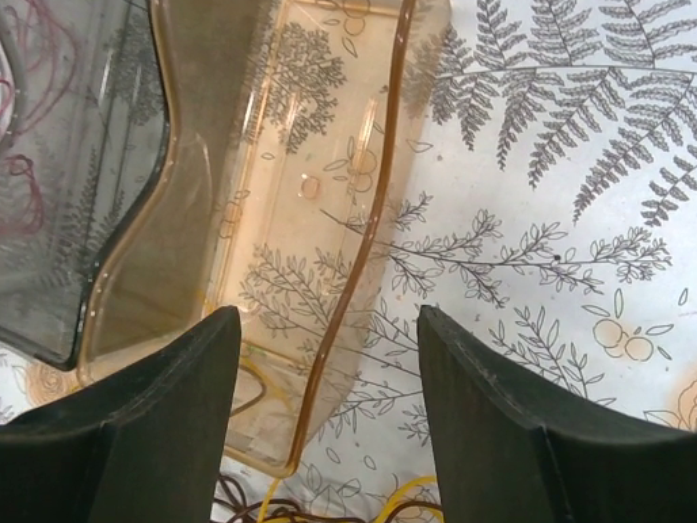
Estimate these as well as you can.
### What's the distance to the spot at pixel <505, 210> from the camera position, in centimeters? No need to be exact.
Its depth is about 19cm.

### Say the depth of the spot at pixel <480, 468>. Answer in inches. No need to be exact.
About 3in.

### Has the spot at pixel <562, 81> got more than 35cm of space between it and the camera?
no

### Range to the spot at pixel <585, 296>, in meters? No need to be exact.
About 0.18m.

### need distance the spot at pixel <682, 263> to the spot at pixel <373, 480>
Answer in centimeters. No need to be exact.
The distance is about 14cm.

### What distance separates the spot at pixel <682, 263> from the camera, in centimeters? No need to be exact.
Roughly 17cm.

